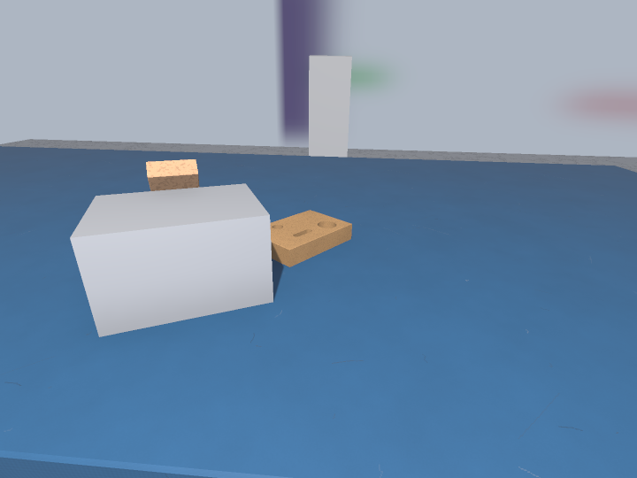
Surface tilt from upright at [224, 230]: 0°
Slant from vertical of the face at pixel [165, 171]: 54°
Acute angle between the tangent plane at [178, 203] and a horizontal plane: 0°
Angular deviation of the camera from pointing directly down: 66°
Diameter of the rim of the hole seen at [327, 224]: 2.2 centimeters
